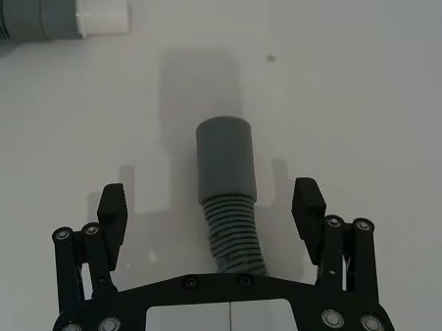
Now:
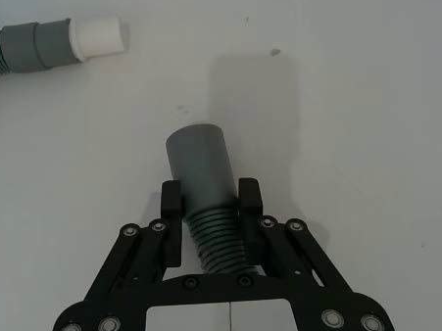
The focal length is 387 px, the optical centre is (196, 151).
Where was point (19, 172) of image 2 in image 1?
[9, 142]
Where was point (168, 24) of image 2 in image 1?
[173, 14]
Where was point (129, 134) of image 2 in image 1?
[128, 117]
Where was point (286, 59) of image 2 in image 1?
[284, 64]
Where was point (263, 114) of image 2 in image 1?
[259, 113]
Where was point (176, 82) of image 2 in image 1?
[178, 72]
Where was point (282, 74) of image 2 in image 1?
[280, 78]
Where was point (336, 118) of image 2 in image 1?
[325, 125]
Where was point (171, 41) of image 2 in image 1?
[175, 31]
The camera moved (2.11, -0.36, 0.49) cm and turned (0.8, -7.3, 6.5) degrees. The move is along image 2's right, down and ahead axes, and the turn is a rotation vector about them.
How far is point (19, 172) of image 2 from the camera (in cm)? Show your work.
In image 1: (9, 142)
Lens distortion: small
Corrected for the turn = (9, 142) rotated by (-0.8, 7.3, -6.5) degrees = (67, 165)
Shift in x = 67 − 19 = 48 px
Pixels from centre = 67 − 196 = -129 px
Depth = (focal length × move right − pixels from centre × move ahead) / shift = (387 × 2.11 − (-129) × 0.49) / 48 = (816.57 − (-63.21)) / 48 = 879.78 / 48 = 18.3 cm
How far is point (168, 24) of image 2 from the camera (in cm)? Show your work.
In image 1: (173, 14)
Lens distortion: small
Corrected for the turn = (173, 14) rotated by (-0.8, 7.3, -6.5) degrees = (207, 21)
Shift in x = 207 − 168 = 39 px
Pixels from centre = 207 − 196 = 11 px
Depth = (focal length × move right − pixels from centre × move ahead) / shift = (387 × 2.11 − 11 × 0.49) / 39 = (816.57 − 5.39) / 39 = 811.18 / 39 = 20.8 cm
